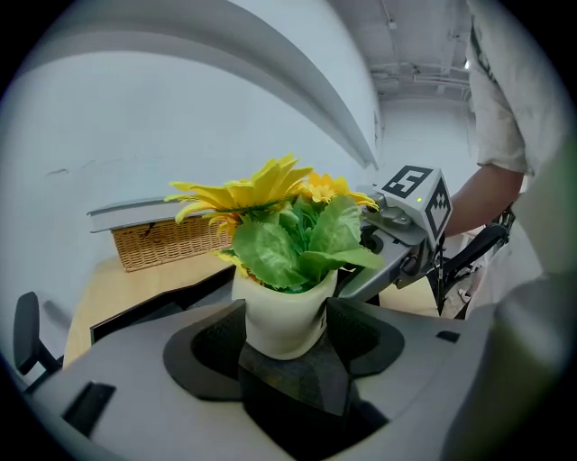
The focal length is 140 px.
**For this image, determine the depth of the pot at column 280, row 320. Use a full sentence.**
The scene depth at the pot at column 280, row 320 is 0.084 m.

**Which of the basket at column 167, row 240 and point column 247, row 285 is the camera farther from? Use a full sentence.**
For the basket at column 167, row 240 versus point column 247, row 285, the deeper object is the basket at column 167, row 240.

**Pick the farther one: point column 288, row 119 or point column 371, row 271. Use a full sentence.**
Checking point column 288, row 119 against point column 371, row 271, the farther from the camera turns out to be point column 288, row 119.

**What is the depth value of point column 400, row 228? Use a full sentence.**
Measured from the camera, point column 400, row 228 is 0.127 m away.

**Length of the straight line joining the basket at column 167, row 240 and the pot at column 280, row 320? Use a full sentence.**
Between the basket at column 167, row 240 and the pot at column 280, row 320, the distance is 0.304 m.

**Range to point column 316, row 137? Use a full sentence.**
The image puts point column 316, row 137 at a depth of 0.767 m.

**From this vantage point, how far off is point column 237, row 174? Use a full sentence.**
The depth of point column 237, row 174 is 0.461 m.

